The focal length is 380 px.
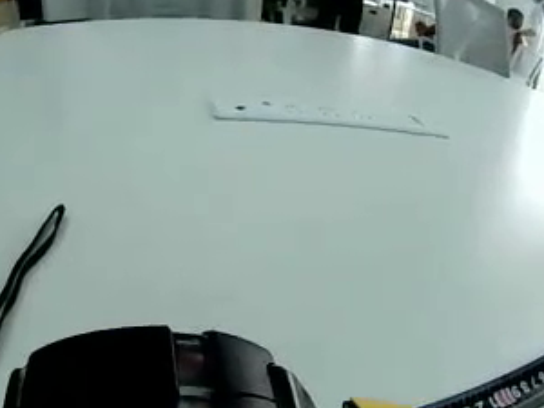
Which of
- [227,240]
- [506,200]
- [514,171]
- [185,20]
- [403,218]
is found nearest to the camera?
[227,240]

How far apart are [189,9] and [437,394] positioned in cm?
110.6

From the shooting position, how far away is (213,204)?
25.5 cm

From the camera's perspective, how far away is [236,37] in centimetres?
68.4

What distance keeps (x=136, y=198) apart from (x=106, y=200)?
0.021 metres

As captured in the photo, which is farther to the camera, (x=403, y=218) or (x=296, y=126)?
(x=296, y=126)

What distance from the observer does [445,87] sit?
0.658 metres

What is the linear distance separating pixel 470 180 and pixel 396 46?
691 mm

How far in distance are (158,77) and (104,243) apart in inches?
11.92

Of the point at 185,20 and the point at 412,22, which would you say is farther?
the point at 412,22

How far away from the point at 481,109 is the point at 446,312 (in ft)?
1.742

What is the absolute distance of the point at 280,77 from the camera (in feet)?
1.663

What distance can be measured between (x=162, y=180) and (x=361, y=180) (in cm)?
16.1

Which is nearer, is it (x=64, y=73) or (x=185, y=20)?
(x=64, y=73)

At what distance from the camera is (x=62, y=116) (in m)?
0.329

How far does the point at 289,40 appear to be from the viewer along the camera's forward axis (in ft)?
2.371

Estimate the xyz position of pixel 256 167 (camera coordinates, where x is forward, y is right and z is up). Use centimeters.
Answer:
(30.3, -1.2, 2.8)

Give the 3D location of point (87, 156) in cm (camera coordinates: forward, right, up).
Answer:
(27.8, -14.4, 3.9)

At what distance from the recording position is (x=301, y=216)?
262 mm

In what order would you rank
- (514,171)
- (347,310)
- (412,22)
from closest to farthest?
(347,310) → (514,171) → (412,22)

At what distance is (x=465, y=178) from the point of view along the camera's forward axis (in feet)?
1.190

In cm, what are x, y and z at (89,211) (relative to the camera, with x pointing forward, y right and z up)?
(22.8, -11.6, -0.4)

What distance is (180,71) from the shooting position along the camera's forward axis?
47.4cm
